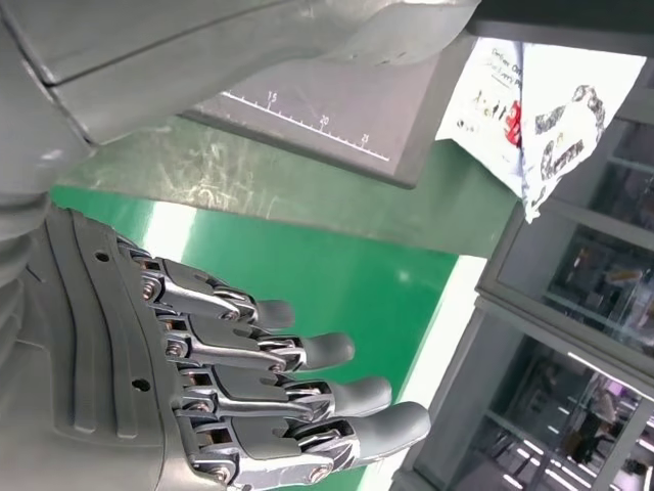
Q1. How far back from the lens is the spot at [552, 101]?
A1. approximately 431 mm

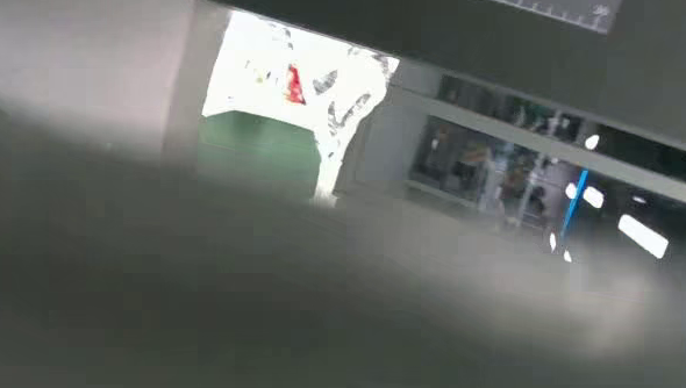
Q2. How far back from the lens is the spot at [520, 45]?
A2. approximately 314 mm

